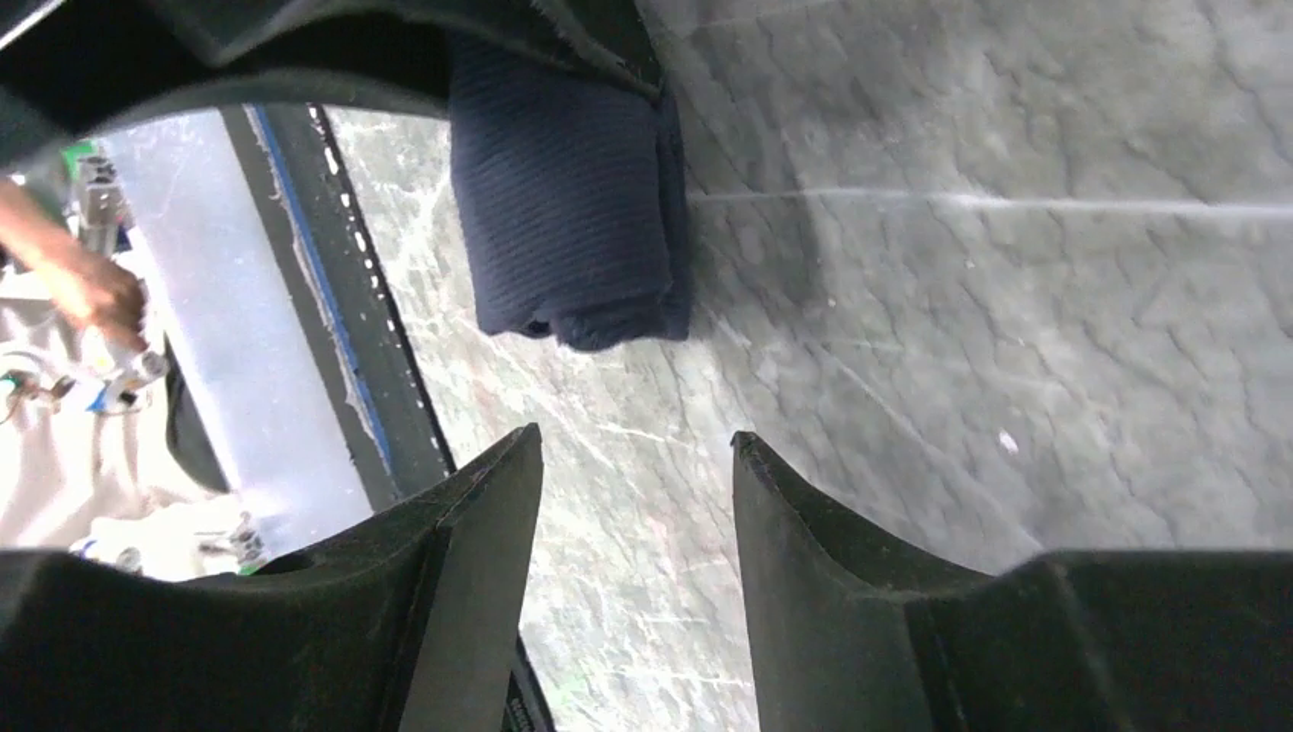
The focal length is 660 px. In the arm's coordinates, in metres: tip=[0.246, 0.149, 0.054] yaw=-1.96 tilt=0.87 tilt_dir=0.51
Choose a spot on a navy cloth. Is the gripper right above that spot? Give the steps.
Navy cloth: pixel (567, 148)
Going straight down, the gripper lands at: (751, 386)
Gap right in the image ≈ -0.017 m
Gap up in the image ≈ 0.063 m
Image right, in the arm's axes = (cos(yaw), sin(yaw)) = (cos(-1.96), sin(-1.96)) = (-0.379, -0.925)
Image up, in the arm's axes = (-sin(yaw), cos(yaw)) = (0.925, -0.379)
Move = gap right * image right + gap up * image up = -0.017 * (-0.379, -0.925) + 0.063 * (0.925, -0.379) = (0.065, -0.008) m
Target = tip + move = (0.246, 0.149) + (0.065, -0.008) = (0.311, 0.141) m
Length of the move = sqrt(0.065^2 + (-0.008)^2) = 0.065 m
Lined up (within 0.02 m)? 0.065 >= 0.02, so no
